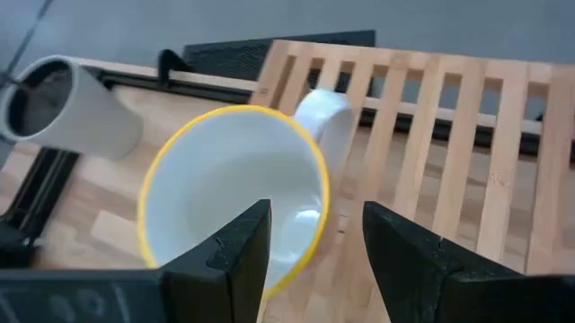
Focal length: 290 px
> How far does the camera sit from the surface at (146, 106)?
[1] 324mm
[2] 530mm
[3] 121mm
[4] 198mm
2
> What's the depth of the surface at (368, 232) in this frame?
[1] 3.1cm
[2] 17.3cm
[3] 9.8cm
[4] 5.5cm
3
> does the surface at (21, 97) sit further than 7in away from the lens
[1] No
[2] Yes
2
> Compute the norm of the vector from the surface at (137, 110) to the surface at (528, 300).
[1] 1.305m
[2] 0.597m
2
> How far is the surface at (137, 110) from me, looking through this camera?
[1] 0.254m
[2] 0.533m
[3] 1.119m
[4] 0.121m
2
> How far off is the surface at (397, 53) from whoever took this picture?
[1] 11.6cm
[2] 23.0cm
2
